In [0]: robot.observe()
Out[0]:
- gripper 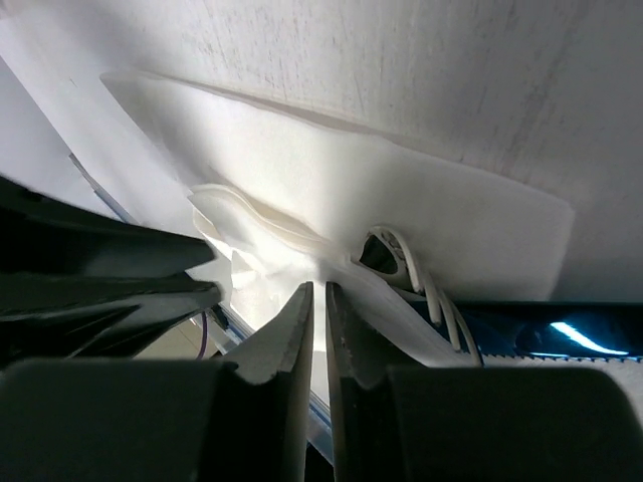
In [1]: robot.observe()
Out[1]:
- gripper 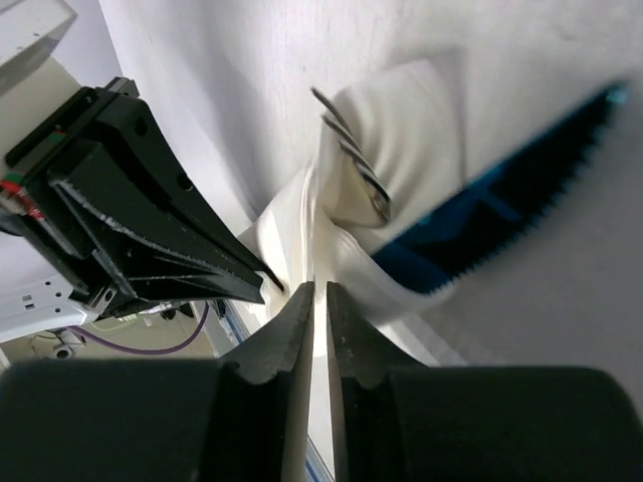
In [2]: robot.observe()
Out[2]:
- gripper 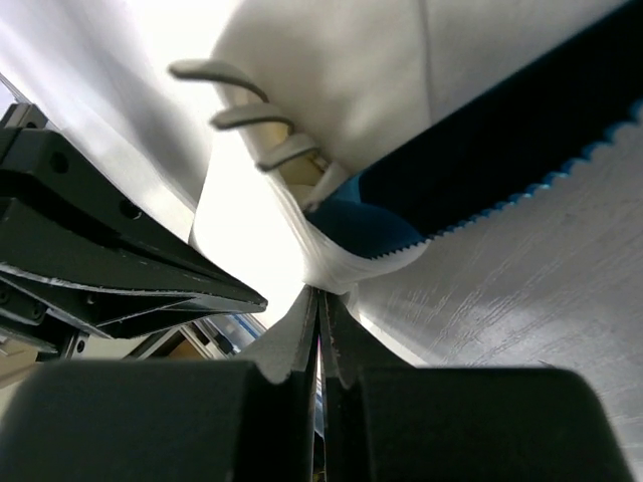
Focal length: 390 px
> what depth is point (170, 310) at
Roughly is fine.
8 inches
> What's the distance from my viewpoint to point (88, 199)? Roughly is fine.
6 inches
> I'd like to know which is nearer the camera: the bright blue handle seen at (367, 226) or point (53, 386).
Point (53, 386)
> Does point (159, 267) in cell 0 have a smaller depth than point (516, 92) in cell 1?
No
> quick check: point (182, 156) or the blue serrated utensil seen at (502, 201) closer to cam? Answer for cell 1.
The blue serrated utensil seen at (502, 201)
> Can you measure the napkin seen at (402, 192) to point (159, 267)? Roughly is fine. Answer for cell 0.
6 inches
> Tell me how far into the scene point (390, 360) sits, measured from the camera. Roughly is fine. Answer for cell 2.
3 inches
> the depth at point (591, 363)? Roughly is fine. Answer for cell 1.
3 inches
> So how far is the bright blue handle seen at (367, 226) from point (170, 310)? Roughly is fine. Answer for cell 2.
5 inches
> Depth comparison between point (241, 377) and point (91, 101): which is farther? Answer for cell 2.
Point (91, 101)
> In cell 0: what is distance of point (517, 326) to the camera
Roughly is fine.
4 inches
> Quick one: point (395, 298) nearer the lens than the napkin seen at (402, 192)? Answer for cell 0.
No
